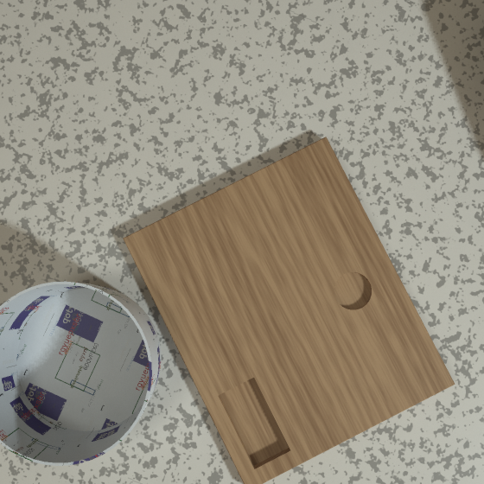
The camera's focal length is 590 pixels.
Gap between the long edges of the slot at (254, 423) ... 2.6 cm
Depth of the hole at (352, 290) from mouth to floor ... 0.5 cm
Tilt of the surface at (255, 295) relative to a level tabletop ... 0°
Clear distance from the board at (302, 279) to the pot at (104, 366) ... 0.8 cm
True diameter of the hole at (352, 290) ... 2.5 cm
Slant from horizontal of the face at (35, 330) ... 0°
